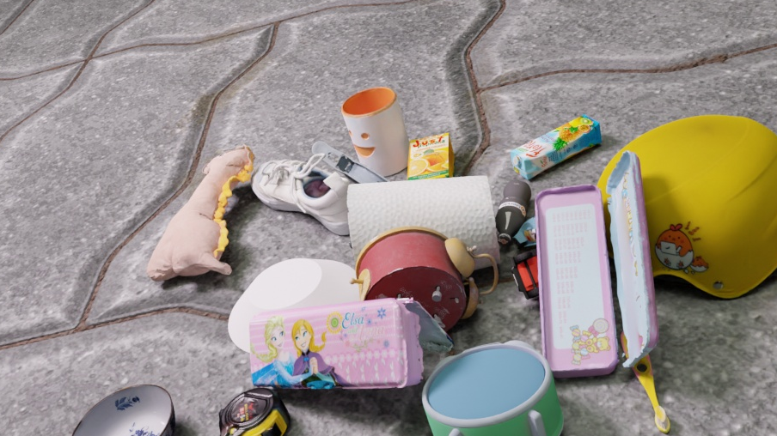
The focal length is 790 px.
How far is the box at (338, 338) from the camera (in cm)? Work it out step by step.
Edge pixels: (249, 343), (452, 343)
Real size ≈ 21.0 cm
Apparent size = 452 - 249 = 203 px
Depth = focal length * real size / apparent size = 790 * 21.0 / 203 = 81.7 cm
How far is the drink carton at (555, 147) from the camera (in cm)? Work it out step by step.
Edge pixels: (513, 168), (599, 125)
Real size ≈ 13.1 cm
Apparent size = sqrt((599 - 513)^2 + (168 - 125)^2) = 96 px
Depth = focal length * real size / apparent size = 790 * 13.1 / 96 = 107.8 cm
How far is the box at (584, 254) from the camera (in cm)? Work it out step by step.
Edge pixels: (586, 185), (603, 375)
Real size ≈ 19.2 cm
Apparent size = sqrt((603 - 586)^2 + (375 - 185)^2) = 191 px
Depth = focal length * real size / apparent size = 790 * 19.2 / 191 = 79.4 cm
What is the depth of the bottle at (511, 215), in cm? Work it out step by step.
Edge pixels: (523, 178), (502, 246)
Real size ≈ 8.8 cm
Apparent size = sqrt((523 - 502)^2 + (246 - 178)^2) = 71 px
Depth = focal length * real size / apparent size = 790 * 8.8 / 71 = 97.9 cm
